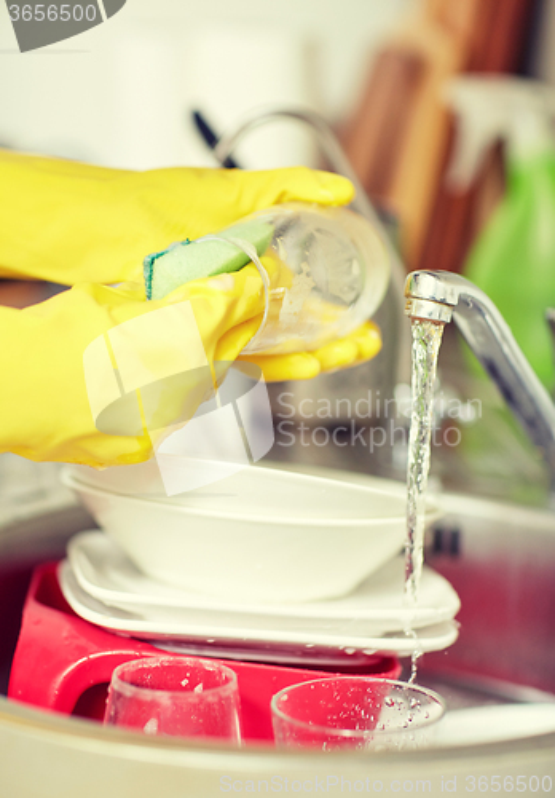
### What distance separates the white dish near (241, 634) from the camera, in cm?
65.7 cm

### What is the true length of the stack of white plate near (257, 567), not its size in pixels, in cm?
23.3 cm

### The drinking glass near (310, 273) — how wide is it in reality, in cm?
9.4 cm

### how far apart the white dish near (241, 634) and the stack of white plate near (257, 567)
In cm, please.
4.7 cm

